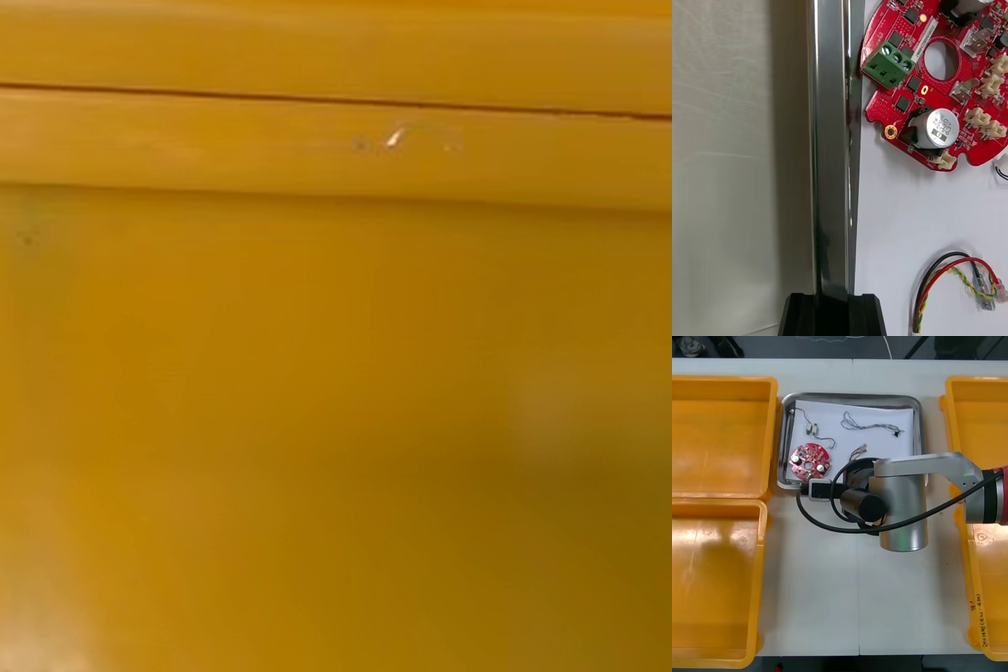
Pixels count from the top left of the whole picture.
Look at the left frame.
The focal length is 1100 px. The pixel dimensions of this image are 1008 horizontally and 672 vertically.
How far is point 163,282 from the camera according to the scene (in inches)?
9.66

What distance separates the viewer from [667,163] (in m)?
0.181

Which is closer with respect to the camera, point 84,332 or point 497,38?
point 497,38

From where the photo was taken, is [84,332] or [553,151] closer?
[553,151]

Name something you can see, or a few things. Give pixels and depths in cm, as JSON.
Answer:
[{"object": "yellow bin", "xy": [289, 477], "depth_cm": 26.4}]

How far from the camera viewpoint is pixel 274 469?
0.864 feet

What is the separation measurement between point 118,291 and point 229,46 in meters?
0.090

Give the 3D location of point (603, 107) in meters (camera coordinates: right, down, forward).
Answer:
(0.043, -0.037, 0.177)

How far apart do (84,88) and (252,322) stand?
9.2cm

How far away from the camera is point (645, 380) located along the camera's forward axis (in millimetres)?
265

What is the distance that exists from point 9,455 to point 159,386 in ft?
0.131

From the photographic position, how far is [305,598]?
0.276 meters

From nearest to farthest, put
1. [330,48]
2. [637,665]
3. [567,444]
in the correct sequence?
[330,48], [567,444], [637,665]

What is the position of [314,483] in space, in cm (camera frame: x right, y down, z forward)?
(-0.6, 3.5, 26.5)

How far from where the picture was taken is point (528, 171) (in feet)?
0.586

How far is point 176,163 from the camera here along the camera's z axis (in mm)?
173

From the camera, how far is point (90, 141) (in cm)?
17.1

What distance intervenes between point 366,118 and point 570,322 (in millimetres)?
103
